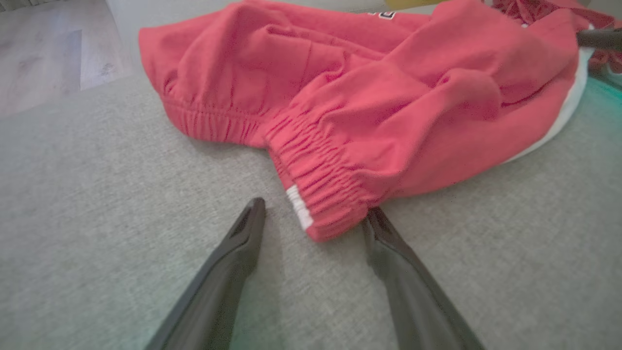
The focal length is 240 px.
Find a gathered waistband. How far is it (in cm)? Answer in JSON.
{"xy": [315, 194], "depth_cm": 8.8}
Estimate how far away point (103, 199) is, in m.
0.107
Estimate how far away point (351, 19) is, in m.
0.142
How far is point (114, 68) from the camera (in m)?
1.047
